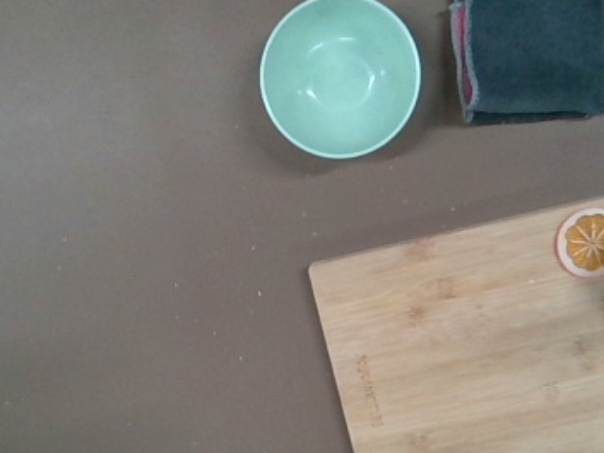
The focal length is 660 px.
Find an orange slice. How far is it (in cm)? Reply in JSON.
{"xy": [592, 233], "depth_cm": 54.0}
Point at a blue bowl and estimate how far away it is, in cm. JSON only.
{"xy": [337, 62], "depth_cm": 52.8}
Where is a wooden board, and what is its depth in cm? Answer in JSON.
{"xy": [474, 352], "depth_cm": 57.0}
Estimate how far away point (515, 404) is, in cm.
57.7
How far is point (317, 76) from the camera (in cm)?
53.1
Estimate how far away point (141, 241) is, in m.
0.58
